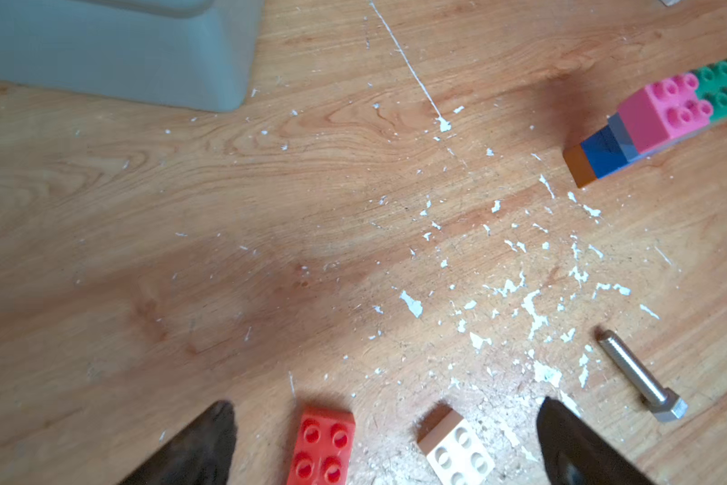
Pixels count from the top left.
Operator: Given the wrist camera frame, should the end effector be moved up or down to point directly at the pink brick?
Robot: up
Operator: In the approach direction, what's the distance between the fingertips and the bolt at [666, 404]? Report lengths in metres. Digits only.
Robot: 0.083
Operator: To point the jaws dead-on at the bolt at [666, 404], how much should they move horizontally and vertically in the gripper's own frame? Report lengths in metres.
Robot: right: 0.203, down: 0.108
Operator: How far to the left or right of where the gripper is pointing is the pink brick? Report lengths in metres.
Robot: right: 0.160
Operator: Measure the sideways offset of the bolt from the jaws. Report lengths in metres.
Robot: right: 0.203
